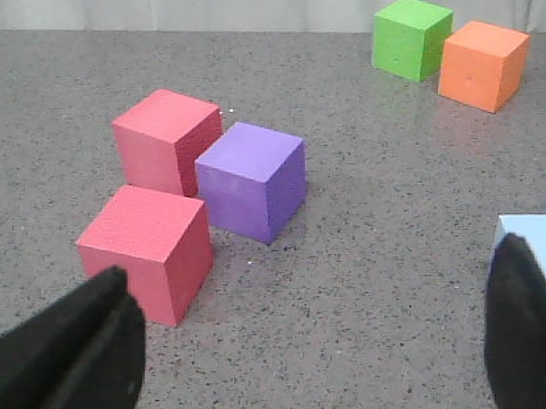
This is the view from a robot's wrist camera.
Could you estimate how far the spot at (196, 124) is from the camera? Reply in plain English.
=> I'd estimate 51.1 centimetres.
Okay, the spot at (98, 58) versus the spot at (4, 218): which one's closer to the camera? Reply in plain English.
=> The closer one is the spot at (4, 218).
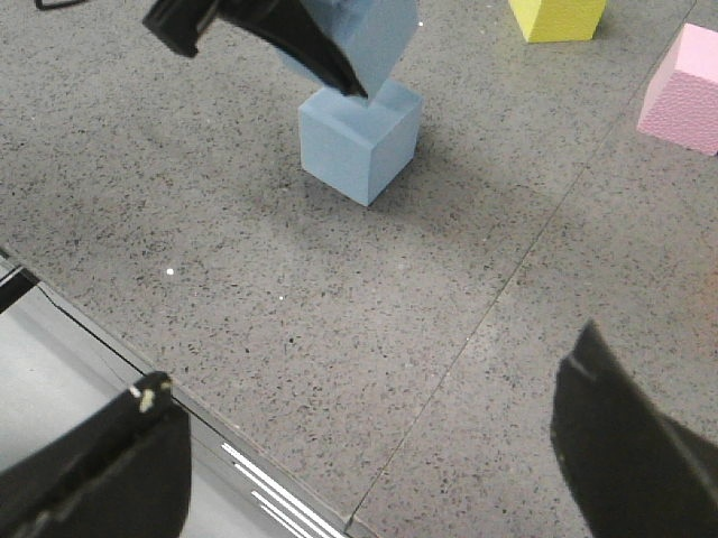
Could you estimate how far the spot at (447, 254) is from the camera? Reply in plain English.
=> I'd estimate 36.7 centimetres.
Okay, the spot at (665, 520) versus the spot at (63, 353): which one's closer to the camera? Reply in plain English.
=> The closer one is the spot at (665, 520).
